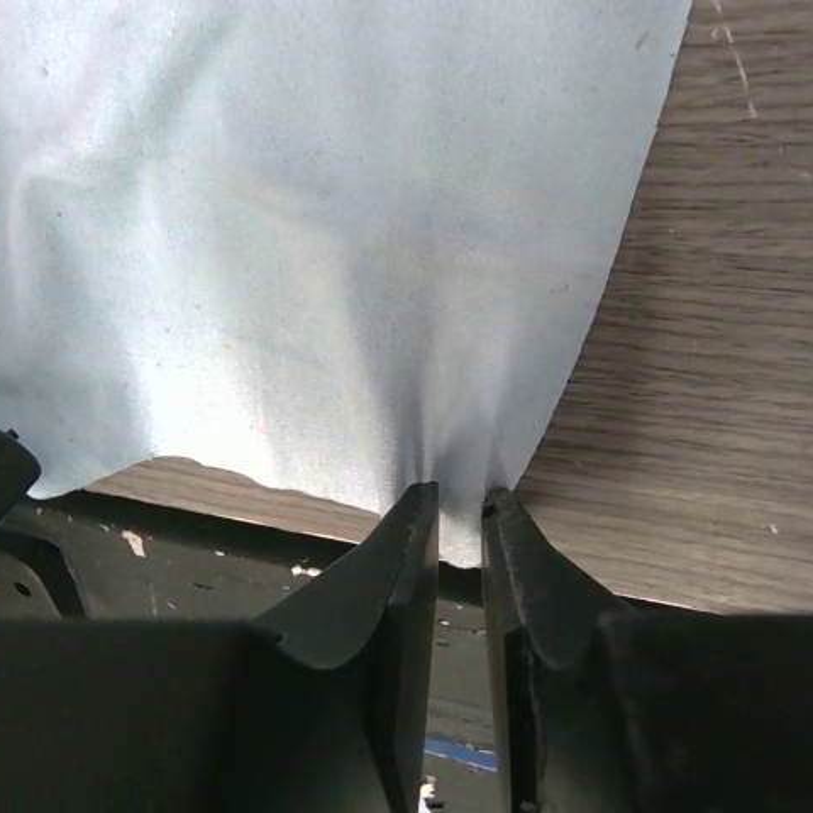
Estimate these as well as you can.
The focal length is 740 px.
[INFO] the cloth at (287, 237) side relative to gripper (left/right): left
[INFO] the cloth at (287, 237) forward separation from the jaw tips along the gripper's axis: 1.1in
